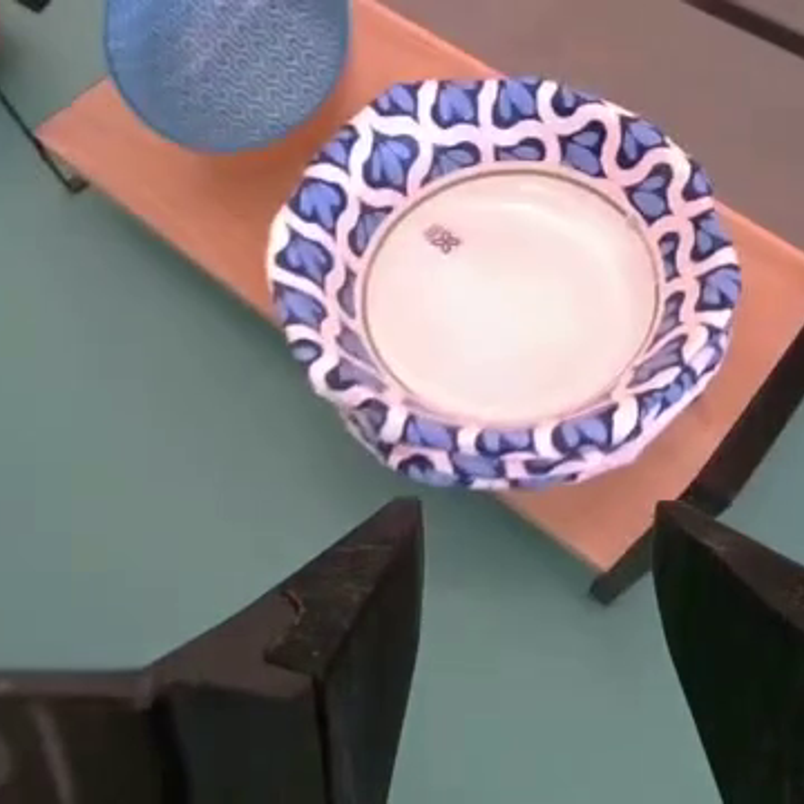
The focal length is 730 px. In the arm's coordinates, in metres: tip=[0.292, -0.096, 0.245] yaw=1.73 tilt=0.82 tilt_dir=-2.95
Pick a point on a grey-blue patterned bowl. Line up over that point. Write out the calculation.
Grey-blue patterned bowl: at (443, 135)
Going straight down, the gripper lands at: (518, 691)
Offset right in the image: about -0.030 m
Offset up in the image: about 0.227 m
Image right, in the arm's axes = (cos(yaw), sin(yaw)) = (cos(1.73), sin(1.73)) = (-0.159, 0.987)
Image up, in the arm's axes = (-sin(yaw), cos(yaw)) = (-0.987, -0.159)
Move = offset right * image right + offset up * image up = -0.030 * (-0.159, 0.987) + 0.227 * (-0.987, -0.159) = (-0.219, -0.066) m
Goal = tip + move = (0.292, -0.096) + (-0.219, -0.066) = (0.073, -0.162) m
Distance to move = sqrt((-0.219)^2 + (-0.066)^2) = 0.229 m
Already lined up (within 0.02 m)? 0.229 >= 0.02, so no
